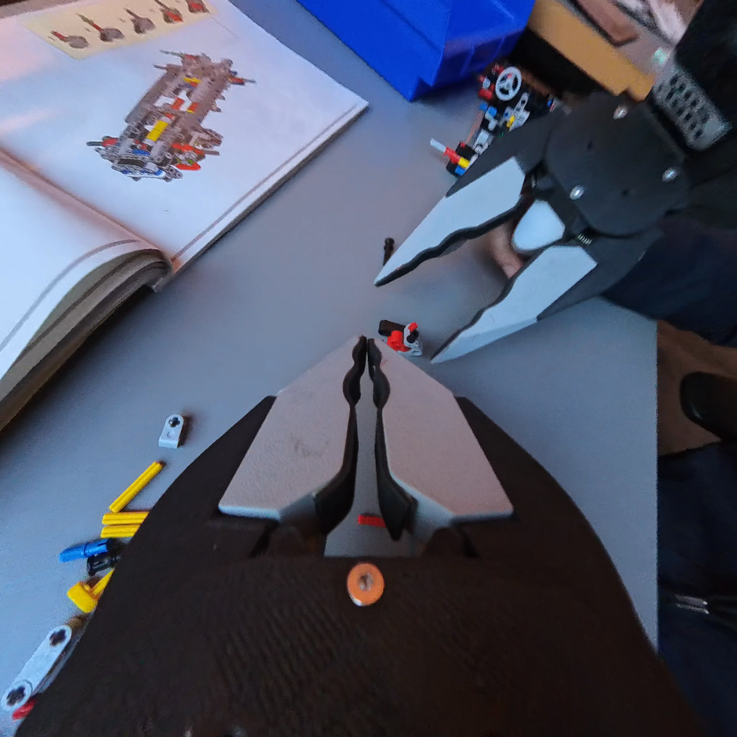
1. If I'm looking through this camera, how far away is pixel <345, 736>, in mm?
37 millimetres.
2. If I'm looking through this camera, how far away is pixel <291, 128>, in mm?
251 millimetres.
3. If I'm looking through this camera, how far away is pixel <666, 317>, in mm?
317 millimetres.
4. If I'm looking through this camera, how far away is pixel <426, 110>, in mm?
331 millimetres.
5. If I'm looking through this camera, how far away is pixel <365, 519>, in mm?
162 millimetres.
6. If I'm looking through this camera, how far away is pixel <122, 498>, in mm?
134 millimetres.
